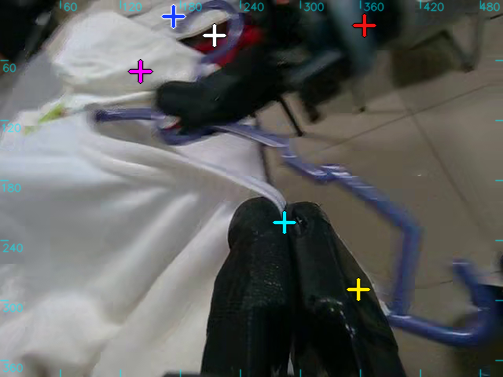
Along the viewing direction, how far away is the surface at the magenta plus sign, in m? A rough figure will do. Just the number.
0.38
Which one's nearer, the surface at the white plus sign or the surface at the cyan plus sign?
surface at the cyan plus sign
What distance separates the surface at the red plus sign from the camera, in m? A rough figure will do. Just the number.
0.16
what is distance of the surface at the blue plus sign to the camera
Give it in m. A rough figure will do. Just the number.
0.44
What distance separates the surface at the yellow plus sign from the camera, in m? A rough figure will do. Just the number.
0.06
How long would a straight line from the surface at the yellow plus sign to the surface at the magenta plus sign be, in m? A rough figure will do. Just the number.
0.39
